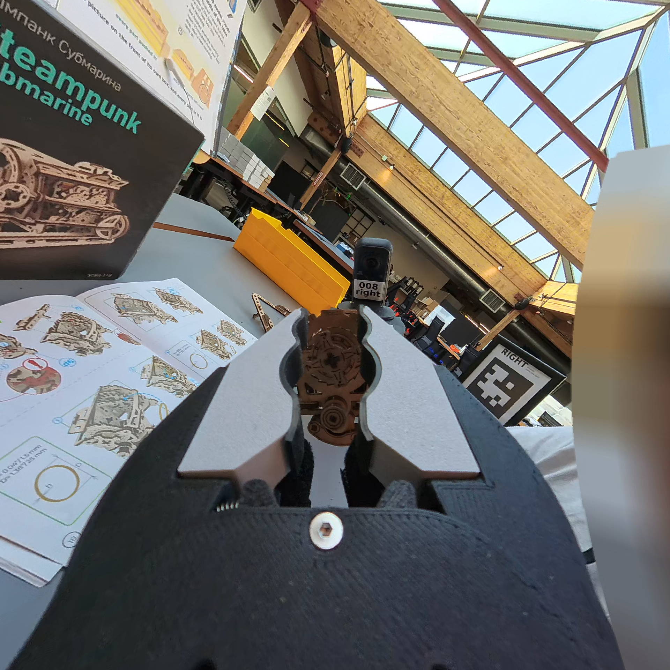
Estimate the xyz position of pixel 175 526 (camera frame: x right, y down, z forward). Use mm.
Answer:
(-31, 37, 54)

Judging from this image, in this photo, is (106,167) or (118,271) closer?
(106,167)

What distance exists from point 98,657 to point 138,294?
31.3cm

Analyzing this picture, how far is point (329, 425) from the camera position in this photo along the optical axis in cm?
15.4

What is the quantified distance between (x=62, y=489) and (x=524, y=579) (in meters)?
0.19

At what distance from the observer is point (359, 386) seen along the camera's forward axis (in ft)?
0.51

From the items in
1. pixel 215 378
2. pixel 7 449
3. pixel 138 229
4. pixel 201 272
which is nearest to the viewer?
pixel 215 378

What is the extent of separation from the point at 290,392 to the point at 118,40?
1.404 feet

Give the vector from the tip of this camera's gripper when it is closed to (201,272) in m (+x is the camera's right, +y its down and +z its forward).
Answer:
(-0.213, -0.086, 0.298)

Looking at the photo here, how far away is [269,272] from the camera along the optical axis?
67.8 cm

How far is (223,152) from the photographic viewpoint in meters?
2.85

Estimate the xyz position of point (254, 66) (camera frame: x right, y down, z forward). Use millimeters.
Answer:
(-1330, -4464, 4667)

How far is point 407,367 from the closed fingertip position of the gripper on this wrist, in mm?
69

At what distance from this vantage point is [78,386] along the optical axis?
176mm

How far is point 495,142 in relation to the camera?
12.792 feet

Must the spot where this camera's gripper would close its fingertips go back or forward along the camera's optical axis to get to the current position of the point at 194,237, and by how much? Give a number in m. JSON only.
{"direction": "forward", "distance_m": 0.397}

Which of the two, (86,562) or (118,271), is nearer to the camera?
(86,562)

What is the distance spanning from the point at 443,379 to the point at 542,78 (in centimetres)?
701.3

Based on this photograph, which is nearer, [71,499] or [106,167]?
[71,499]

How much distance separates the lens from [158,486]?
61 mm

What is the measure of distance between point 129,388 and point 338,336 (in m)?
0.16

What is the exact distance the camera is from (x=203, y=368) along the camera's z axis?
0.892ft

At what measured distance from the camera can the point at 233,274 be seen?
0.54m

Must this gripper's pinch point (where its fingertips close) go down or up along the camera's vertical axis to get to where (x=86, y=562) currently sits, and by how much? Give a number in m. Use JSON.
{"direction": "down", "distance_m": 0.055}

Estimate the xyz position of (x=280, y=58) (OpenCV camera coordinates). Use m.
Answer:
(-0.702, -3.552, 3.611)

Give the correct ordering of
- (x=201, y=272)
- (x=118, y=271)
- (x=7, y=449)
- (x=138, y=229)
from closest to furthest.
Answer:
(x=7, y=449), (x=138, y=229), (x=118, y=271), (x=201, y=272)

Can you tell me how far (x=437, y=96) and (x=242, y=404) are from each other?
514.4cm
